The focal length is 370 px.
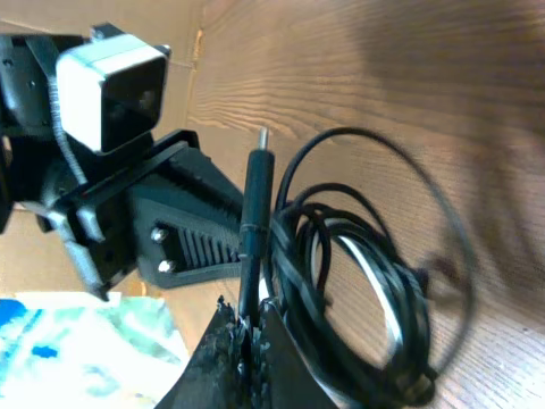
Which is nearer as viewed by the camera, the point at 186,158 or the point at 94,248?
the point at 94,248

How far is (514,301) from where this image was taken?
224 mm

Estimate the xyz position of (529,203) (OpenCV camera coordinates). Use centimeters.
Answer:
(14.5, 0.0, 22.1)

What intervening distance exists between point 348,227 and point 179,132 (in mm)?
117

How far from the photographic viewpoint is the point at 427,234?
27.7 cm

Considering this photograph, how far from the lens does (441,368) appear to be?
0.258m

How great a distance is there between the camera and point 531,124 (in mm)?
224

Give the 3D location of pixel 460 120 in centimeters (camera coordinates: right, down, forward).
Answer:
(12.8, -5.7, 26.3)

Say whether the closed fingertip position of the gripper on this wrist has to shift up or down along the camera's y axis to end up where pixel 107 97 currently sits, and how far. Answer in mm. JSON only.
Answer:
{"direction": "up", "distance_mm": 79}

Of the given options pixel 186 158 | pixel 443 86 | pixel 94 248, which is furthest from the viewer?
pixel 443 86

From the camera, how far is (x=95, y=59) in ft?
0.468

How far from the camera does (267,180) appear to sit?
119 millimetres

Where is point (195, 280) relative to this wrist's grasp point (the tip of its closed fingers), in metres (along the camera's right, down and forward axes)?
(-0.032, 0.006, 0.101)

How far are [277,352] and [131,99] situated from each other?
0.440 ft

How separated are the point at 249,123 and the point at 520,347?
435 mm

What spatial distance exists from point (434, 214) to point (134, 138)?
0.691 feet

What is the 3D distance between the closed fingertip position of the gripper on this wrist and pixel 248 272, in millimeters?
18

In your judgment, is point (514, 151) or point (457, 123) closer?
point (514, 151)

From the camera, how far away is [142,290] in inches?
37.10

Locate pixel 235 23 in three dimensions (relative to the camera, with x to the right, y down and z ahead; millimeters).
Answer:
(-67, -325, 653)

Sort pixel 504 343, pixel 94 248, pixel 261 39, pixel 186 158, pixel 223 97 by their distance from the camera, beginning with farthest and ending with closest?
pixel 223 97, pixel 261 39, pixel 504 343, pixel 186 158, pixel 94 248

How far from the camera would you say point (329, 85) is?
39.4 cm

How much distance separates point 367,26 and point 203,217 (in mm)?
277

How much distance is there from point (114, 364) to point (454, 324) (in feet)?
3.131

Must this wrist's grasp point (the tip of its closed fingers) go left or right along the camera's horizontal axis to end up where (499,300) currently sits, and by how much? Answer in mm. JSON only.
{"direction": "right", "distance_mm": 143}

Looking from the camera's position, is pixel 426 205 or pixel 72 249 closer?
pixel 72 249

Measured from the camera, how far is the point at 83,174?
0.180 meters
